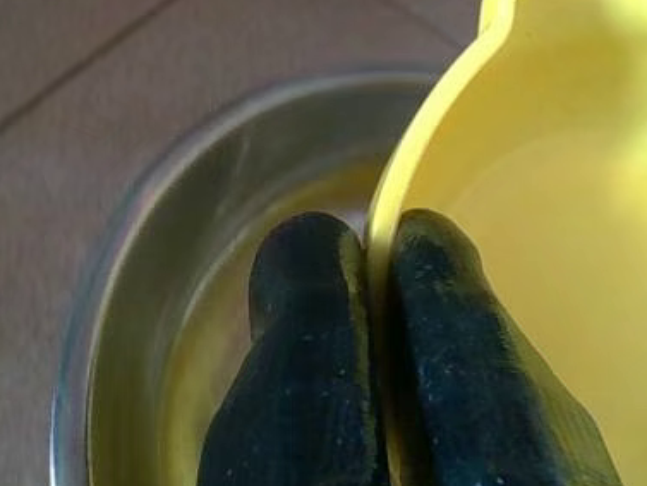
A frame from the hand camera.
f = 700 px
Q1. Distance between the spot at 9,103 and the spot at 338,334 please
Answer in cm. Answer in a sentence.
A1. The distance of the spot at 9,103 from the spot at 338,334 is about 13.4 cm.

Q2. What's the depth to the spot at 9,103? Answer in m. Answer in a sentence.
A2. The z-distance from the camera to the spot at 9,103 is 0.167 m.

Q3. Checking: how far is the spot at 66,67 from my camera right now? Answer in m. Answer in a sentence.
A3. The depth of the spot at 66,67 is 0.178 m.

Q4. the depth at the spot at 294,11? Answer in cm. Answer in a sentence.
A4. From where the picture was taken, the spot at 294,11 is about 21.7 cm away.

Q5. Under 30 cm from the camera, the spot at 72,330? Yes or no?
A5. Yes.

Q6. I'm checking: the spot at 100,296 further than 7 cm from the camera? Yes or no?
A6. Yes.

